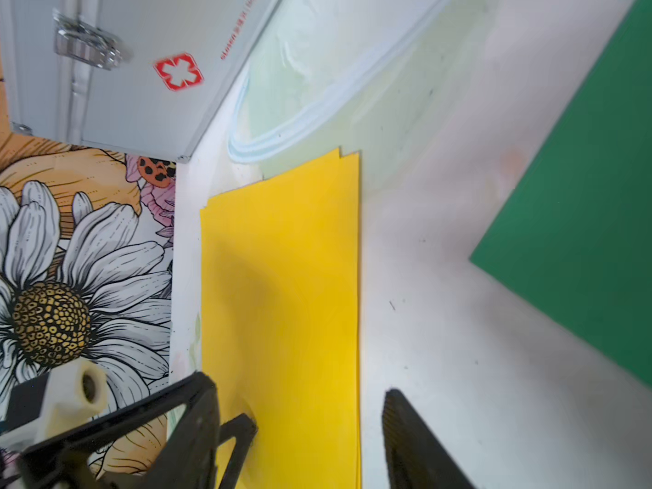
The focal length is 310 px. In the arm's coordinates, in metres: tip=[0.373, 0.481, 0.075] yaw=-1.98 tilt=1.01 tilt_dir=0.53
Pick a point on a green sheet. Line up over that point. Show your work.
Green sheet: pixel (616, 240)
Spot straight below the gripper: (414, 360)
Gap right in the image ≈ 0.062 m
Gap up in the image ≈ 0.048 m
Image right, in the arm's axes = (cos(yaw), sin(yaw)) = (cos(-1.98), sin(-1.98)) = (-0.398, -0.917)
Image up, in the arm's axes = (-sin(yaw), cos(yaw)) = (0.917, -0.398)
Move = gap right × image right + gap up × image up = 0.062 × (-0.398, -0.917) + 0.048 × (0.917, -0.398) = (0.019, -0.076) m
Target = tip + move = (0.373, 0.481) + (0.019, -0.076) = (0.392, 0.405) m
Length of the move = √(0.019² + (-0.076)²) = 0.078 m
Already lined up (within 0.02 m)? 0.078 ≥ 0.02, so no
